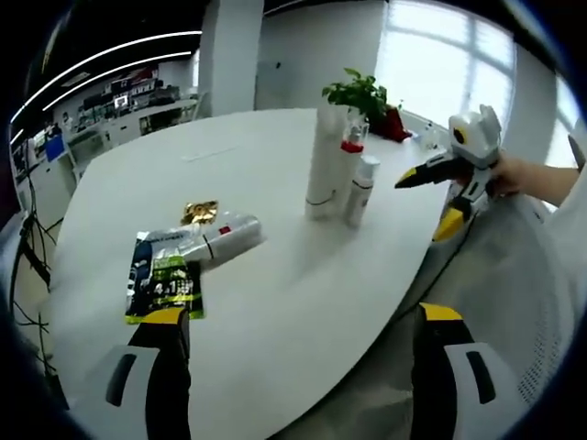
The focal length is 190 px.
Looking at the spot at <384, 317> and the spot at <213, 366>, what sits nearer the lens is the spot at <213, 366>.
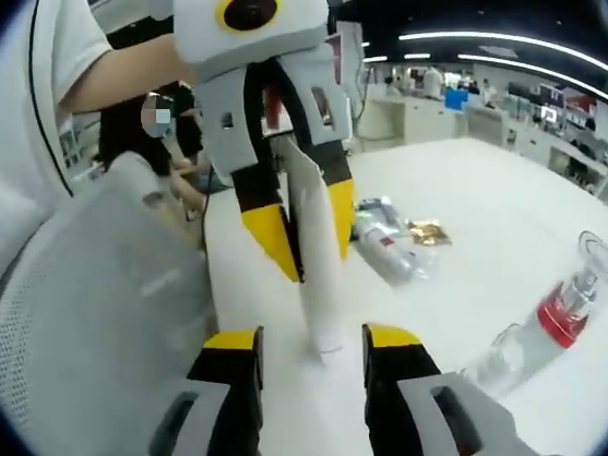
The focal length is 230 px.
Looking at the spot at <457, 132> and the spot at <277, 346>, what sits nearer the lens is the spot at <277, 346>.
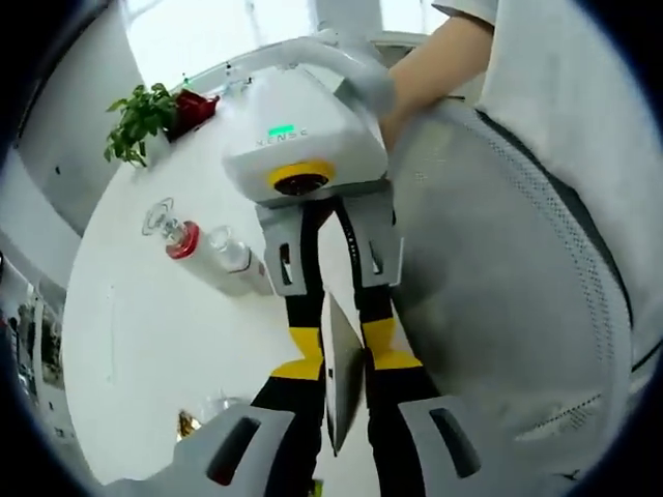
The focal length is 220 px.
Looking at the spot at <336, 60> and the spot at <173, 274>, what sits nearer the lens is the spot at <336, 60>.
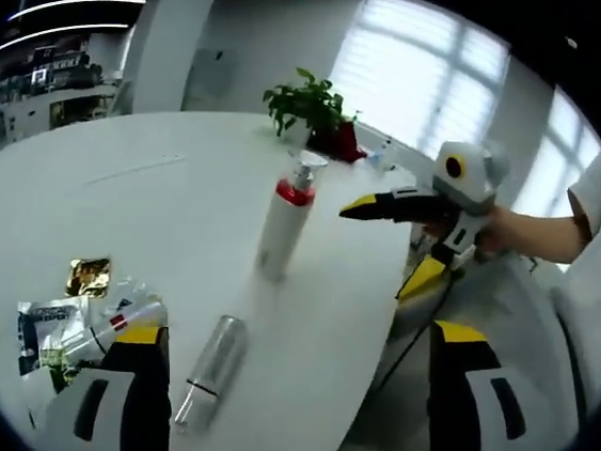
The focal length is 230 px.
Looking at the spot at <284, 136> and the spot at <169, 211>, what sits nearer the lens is the spot at <169, 211>.
